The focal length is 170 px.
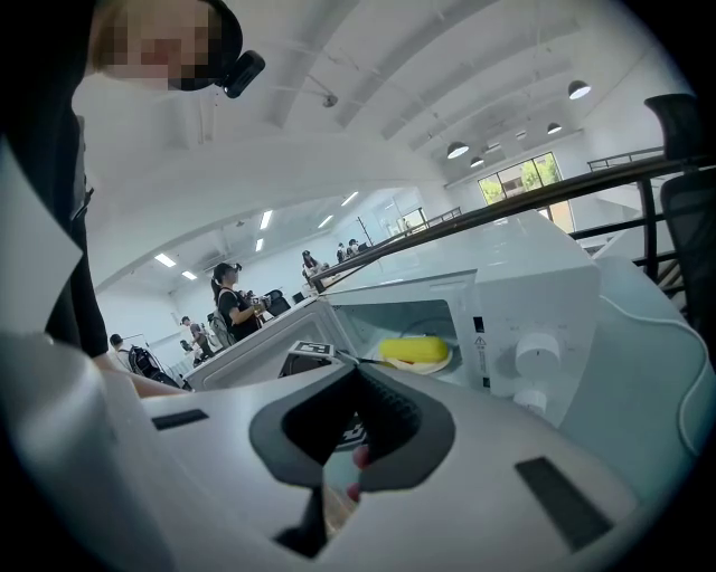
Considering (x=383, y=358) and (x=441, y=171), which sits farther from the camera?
(x=441, y=171)

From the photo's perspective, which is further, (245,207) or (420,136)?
(420,136)

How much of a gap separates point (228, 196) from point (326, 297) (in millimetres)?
2391

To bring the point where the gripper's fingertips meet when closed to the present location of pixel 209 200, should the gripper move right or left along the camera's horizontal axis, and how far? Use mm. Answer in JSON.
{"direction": "left", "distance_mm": 1852}

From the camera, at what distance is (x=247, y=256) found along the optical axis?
409.8 cm

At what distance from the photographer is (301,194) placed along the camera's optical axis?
7.693 feet

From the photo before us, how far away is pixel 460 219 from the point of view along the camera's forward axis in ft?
2.388

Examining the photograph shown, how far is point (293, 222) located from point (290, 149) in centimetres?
246.6

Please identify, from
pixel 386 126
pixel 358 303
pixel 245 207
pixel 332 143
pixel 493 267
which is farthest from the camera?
pixel 386 126

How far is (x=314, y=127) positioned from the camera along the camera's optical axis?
97.97 inches

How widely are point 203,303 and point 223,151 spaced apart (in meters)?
4.101

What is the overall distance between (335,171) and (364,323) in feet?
10.293

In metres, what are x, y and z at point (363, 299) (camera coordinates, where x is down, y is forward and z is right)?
(0.031, 0.300, 0.009)

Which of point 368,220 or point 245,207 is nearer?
point 245,207

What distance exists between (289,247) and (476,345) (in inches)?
200.19

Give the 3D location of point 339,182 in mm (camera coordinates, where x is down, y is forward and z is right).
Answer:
(-1786, 2768, -331)

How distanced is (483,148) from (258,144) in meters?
5.881

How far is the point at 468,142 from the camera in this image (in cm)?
364.2

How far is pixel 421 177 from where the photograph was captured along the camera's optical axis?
14.215ft

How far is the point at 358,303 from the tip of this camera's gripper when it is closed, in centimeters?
20.8

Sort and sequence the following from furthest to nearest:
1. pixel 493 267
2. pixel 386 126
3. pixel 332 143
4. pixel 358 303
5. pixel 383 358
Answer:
pixel 386 126, pixel 332 143, pixel 383 358, pixel 358 303, pixel 493 267

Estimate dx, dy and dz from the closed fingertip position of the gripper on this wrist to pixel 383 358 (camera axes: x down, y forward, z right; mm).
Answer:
(125, 271, 66)

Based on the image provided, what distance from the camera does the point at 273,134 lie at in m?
2.104

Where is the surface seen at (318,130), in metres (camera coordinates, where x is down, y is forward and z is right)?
(-2.945, 2.576, -0.767)

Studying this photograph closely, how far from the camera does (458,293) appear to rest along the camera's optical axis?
0.169 m

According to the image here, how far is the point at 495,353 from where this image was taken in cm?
14.0

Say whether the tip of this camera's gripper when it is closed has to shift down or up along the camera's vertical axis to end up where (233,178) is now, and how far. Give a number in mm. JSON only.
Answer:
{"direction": "up", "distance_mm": 1465}
